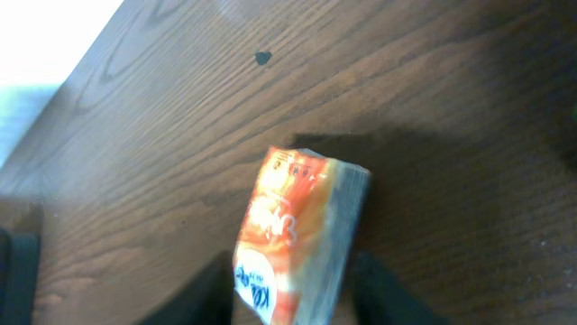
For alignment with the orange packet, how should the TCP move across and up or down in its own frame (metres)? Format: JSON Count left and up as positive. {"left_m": -0.002, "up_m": 0.006}
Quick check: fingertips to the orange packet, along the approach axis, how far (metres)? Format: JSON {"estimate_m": 0.007}
